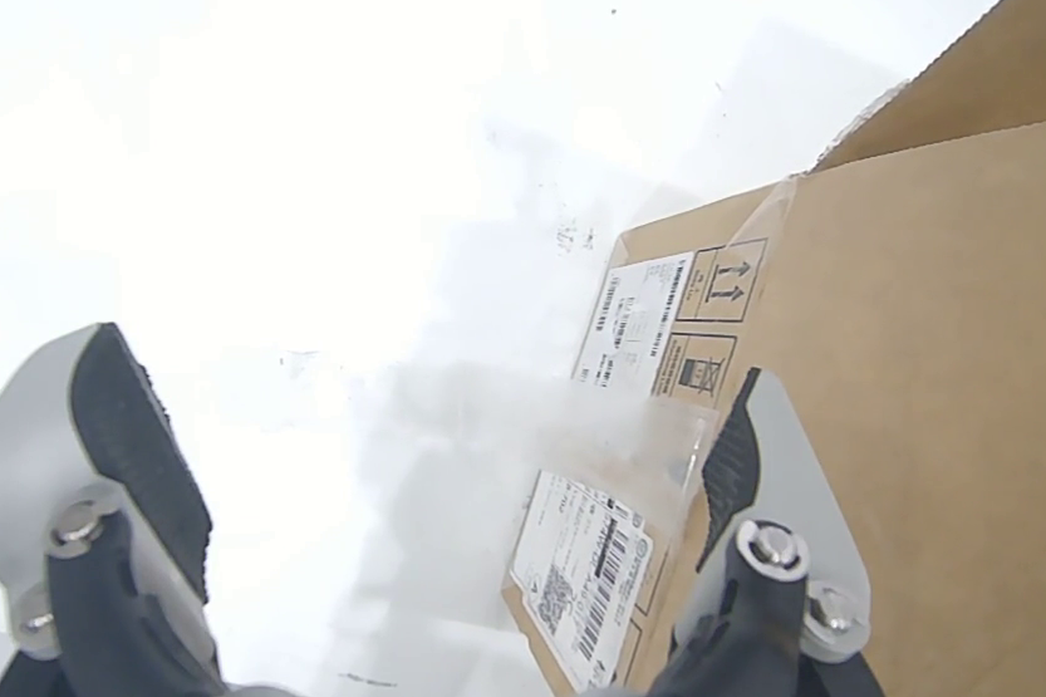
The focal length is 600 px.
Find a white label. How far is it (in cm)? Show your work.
Pixel: (580, 559)
Opposite edges: (552, 651), (601, 493)
Apparent size = sqrt((601 - 552)^2 + (651 - 493)^2) = 165 px
Physical size: about 7.8 cm
Depth = focal length * physical size / apparent size = 600 * 7.8 / 165 = 28.4 cm
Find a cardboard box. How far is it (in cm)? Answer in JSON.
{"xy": [1005, 305], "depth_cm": 12.6}
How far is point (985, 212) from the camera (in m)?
0.136
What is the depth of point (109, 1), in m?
0.318
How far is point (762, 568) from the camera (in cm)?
8.4
